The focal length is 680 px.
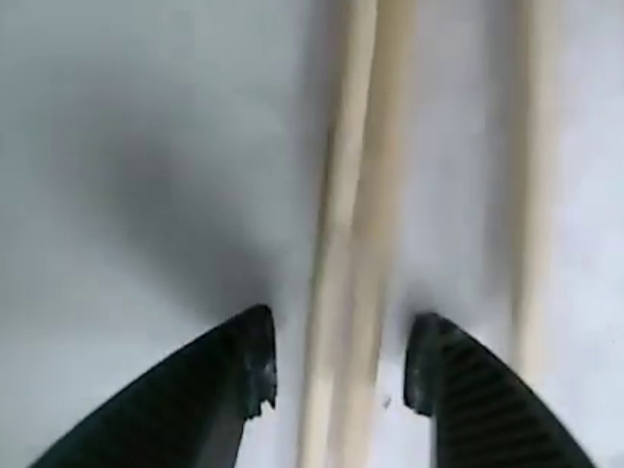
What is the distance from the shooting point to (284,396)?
0.453ft

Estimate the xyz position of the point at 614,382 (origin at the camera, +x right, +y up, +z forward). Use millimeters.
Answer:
(59, -29, 134)

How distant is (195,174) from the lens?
0.12 metres

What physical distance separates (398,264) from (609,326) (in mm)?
42

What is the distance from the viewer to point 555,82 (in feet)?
0.37

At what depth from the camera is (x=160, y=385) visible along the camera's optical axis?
0.11 meters

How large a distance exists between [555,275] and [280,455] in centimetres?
6.7

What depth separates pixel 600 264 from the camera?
0.409 feet

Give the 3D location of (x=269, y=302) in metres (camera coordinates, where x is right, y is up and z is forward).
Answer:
(-0.008, -0.013, 0.129)

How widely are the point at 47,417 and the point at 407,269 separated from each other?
0.08m

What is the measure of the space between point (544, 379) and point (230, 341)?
63 mm

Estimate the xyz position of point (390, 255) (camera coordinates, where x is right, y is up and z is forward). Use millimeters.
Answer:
(15, -4, 126)

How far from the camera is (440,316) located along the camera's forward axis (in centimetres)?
13.0

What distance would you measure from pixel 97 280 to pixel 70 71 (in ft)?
0.12

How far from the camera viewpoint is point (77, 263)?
12.4 cm

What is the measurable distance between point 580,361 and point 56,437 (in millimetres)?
105

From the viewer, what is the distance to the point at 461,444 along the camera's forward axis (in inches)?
3.72

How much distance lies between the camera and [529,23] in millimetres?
110
